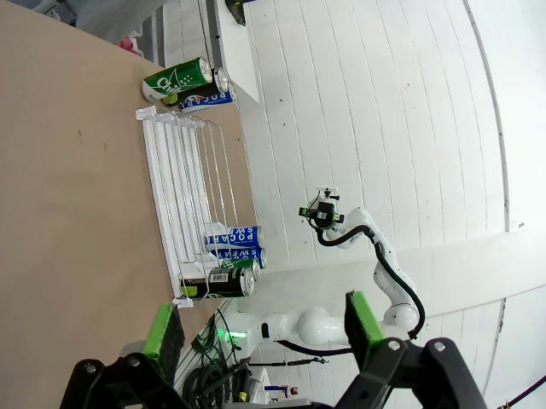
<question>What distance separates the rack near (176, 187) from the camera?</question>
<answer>It's roughly 24.3 in from the lens.</answer>
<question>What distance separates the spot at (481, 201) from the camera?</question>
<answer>It's roughly 73.2 in from the lens.</answer>
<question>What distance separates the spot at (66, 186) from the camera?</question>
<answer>It's roughly 13.1 in from the lens.</answer>
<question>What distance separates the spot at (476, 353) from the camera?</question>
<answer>It's roughly 78.2 in from the lens.</answer>
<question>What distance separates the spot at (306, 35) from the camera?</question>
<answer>It's roughly 76.3 in from the lens.</answer>
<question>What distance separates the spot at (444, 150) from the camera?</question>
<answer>It's roughly 73.6 in from the lens.</answer>
